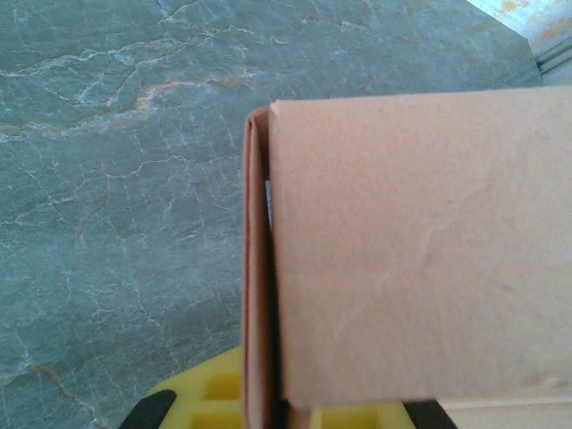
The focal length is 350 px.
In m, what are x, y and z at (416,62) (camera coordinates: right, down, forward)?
(0.146, -0.166, 0.378)

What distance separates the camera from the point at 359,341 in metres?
0.04

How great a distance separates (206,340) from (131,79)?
5.87 inches

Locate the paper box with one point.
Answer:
(411, 250)

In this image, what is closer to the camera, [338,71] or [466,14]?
[338,71]

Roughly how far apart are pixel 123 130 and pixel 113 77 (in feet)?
0.11

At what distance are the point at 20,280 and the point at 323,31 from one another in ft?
0.94

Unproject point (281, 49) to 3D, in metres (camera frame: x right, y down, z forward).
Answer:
(0.000, -0.128, 0.271)

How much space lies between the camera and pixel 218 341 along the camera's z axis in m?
0.18

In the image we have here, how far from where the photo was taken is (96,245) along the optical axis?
0.16 m

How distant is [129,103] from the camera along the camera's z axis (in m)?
0.19

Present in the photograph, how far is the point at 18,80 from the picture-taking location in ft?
0.55

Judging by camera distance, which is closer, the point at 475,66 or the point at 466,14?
the point at 475,66

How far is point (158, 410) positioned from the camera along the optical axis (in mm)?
62

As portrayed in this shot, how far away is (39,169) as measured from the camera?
161mm

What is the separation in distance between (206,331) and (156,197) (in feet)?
0.24

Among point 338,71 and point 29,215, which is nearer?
point 29,215

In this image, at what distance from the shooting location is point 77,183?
16.8cm
